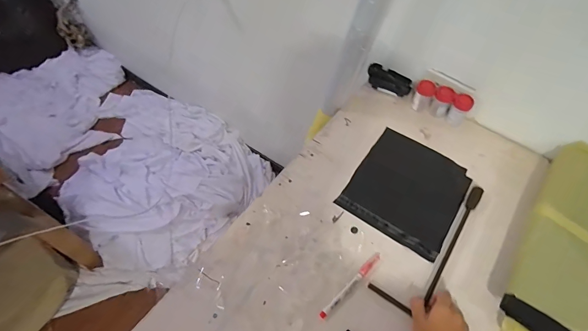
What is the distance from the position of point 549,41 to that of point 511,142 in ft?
0.75

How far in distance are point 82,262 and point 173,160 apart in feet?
1.63

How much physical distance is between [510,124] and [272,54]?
49.83 inches

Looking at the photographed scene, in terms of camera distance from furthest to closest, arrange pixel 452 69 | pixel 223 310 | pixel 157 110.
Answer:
1. pixel 157 110
2. pixel 452 69
3. pixel 223 310

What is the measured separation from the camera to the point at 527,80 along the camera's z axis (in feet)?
2.08

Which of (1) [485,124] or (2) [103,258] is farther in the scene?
(2) [103,258]

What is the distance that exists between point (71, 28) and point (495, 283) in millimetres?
2252

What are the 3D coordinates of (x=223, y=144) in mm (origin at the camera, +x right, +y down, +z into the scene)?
(-329, -104, 1652)

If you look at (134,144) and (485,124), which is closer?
(485,124)

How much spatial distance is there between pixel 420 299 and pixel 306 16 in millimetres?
1481

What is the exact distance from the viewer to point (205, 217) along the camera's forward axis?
4.822 ft

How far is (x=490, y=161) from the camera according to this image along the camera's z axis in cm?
68.9

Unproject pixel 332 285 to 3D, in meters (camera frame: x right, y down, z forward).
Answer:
(0.068, 0.201, 0.552)

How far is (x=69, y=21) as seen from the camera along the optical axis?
1884 mm

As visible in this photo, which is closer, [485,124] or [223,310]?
[223,310]

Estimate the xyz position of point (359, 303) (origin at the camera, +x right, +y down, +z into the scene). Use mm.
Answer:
(109, 224, 529)

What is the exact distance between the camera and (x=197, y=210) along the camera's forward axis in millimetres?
1461

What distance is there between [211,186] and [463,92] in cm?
112.2

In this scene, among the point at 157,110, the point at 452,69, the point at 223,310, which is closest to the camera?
the point at 223,310

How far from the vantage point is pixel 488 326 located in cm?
50.8

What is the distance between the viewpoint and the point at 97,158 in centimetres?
152.1

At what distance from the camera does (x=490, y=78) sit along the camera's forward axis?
2.209 ft

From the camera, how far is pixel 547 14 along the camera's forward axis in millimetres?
574
